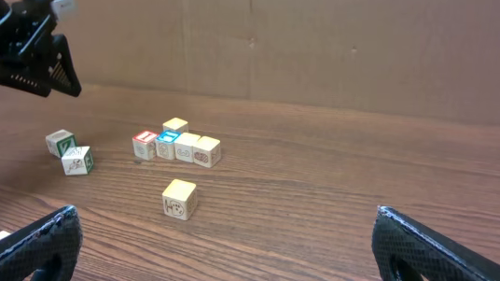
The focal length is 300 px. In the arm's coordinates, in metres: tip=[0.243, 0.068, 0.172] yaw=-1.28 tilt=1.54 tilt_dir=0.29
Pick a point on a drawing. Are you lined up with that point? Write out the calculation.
Drawing: at (201, 158)
Going straight down, the gripper lands: below the picture
Error right in the picture ≈ -0.038 m
Error up in the picture ≈ 0.288 m
Picture right, in the arm's axes = (cos(yaw), sin(yaw)) = (cos(-1.28), sin(-1.28)) = (0.287, -0.958)
Picture up, in the arm's axes = (-sin(yaw), cos(yaw)) = (0.958, 0.287)
Move = error right * picture right + error up * picture up = -0.038 * (0.287, -0.958) + 0.288 * (0.958, 0.287) = (0.265, 0.119) m
Goal = tip + move = (0.243, 0.068) + (0.265, 0.119) = (0.508, 0.187) m
Length of the move = sqrt(0.265^2 + 0.119^2) = 0.290 m
Lined up (within 0.02 m)? 0.290 >= 0.02, so no
